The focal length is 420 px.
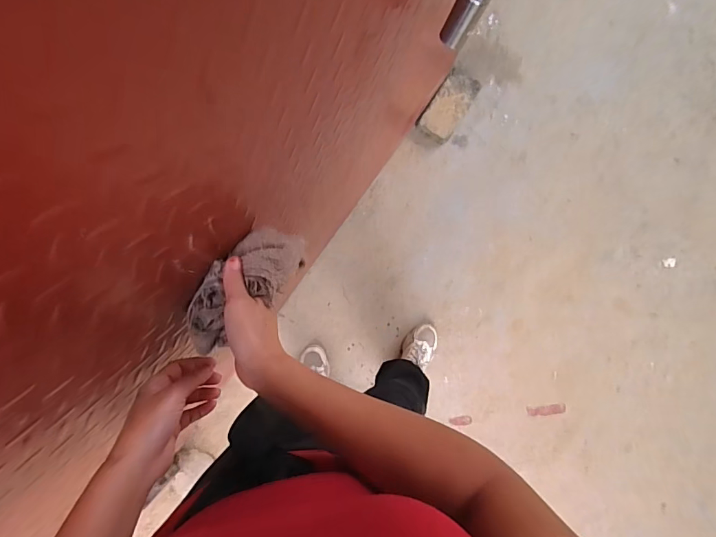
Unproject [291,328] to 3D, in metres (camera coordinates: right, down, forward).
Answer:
(-0.216, 0.194, 1.342)

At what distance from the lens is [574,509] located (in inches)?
52.99

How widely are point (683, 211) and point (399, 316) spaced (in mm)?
1074

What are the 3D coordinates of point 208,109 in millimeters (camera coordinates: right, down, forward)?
(-93, -99, 259)

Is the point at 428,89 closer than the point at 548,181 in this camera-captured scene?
Yes

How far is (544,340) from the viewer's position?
142.4 cm

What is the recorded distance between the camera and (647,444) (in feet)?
4.582

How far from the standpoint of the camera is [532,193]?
4.816 feet

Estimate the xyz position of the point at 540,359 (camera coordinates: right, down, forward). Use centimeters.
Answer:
(62.0, 30.9, 141.6)

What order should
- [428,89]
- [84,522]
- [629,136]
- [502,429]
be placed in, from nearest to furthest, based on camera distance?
[84,522], [428,89], [502,429], [629,136]

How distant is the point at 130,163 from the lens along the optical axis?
0.744 ft

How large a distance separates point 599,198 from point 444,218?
0.577 metres

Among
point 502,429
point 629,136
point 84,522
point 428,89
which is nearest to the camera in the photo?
point 84,522

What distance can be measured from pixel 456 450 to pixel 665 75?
73.79 inches

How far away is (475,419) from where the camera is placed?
136.4 cm

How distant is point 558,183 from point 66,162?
1575 mm

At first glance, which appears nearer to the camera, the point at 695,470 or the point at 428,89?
the point at 428,89

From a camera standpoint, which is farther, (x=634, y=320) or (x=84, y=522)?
(x=634, y=320)

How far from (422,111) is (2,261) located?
1.365 metres

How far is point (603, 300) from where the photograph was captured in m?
1.447

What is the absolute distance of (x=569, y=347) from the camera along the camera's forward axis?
1421mm

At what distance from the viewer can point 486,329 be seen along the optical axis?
140.4 centimetres

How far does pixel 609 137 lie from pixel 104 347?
67.35 inches
